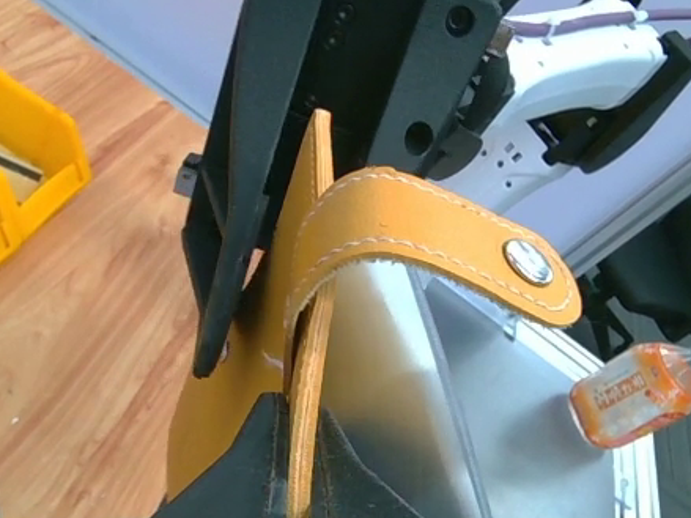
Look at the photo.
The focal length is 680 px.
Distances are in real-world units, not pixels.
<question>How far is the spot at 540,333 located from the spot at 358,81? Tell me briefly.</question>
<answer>Roughly 0.923 meters in a straight line.</answer>
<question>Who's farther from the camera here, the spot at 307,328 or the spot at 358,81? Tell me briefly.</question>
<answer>The spot at 358,81 is the more distant one.</answer>
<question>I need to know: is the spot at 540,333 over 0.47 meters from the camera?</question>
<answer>yes</answer>
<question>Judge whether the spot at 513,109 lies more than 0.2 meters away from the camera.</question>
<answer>yes</answer>
